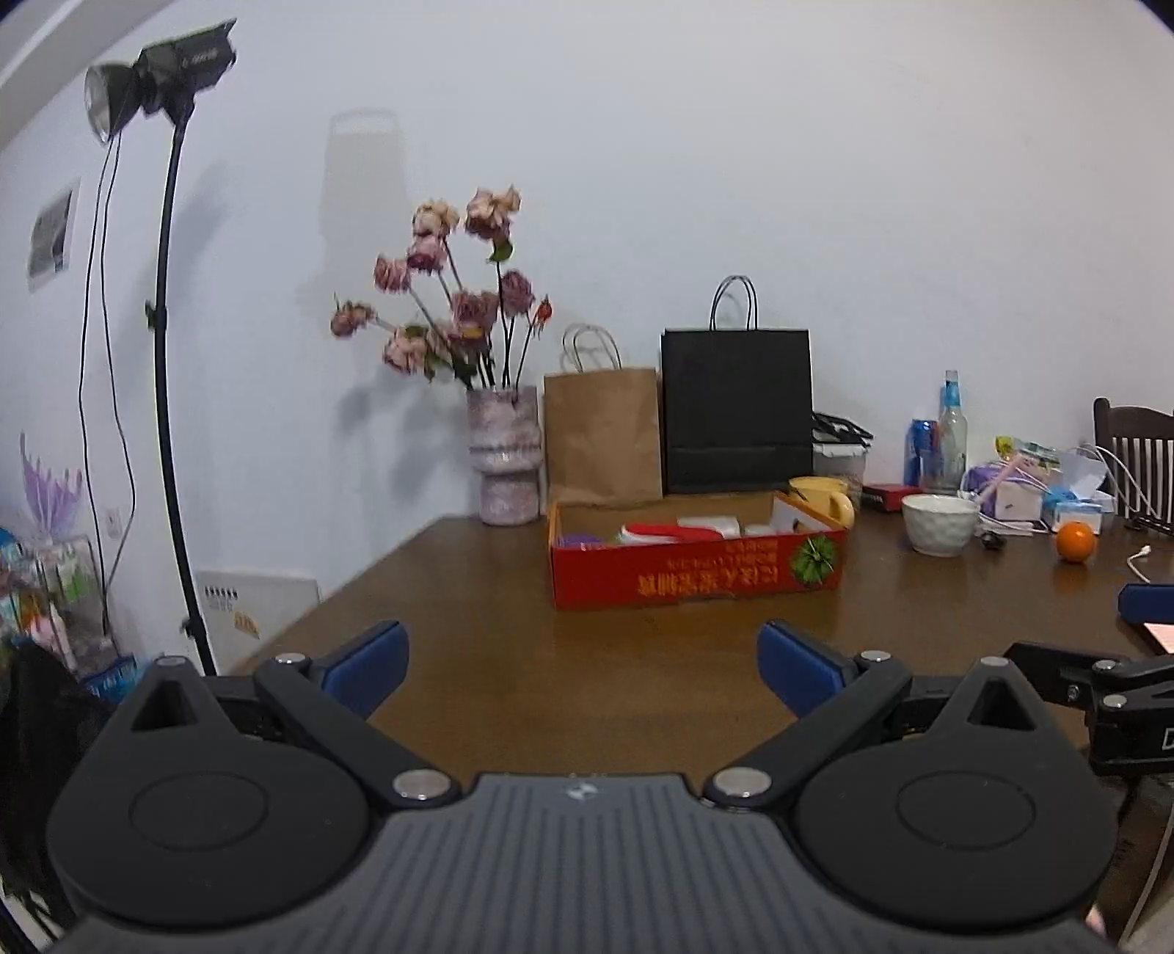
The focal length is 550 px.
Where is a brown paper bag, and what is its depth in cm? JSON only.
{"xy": [601, 415], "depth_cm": 95.5}
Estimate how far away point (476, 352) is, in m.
0.86
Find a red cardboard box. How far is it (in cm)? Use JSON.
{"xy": [800, 558], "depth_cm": 55.8}
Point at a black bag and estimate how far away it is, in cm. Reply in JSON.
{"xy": [735, 389], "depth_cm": 87.7}
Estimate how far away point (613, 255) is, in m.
0.96
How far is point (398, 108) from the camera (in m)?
0.93
